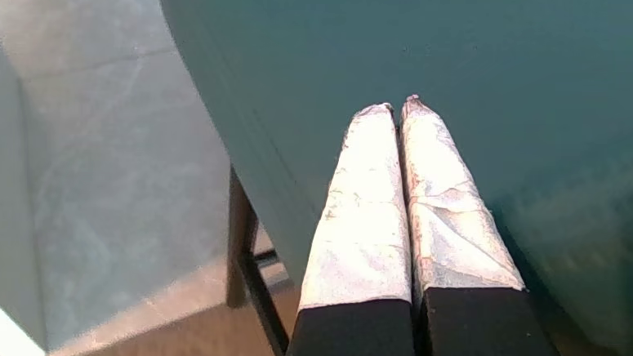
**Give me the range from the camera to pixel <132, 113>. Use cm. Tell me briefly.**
I'd estimate 109.4 centimetres.

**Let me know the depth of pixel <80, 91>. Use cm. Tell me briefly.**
Roughly 112.7 centimetres.

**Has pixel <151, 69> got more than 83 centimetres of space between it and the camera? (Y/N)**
Y.

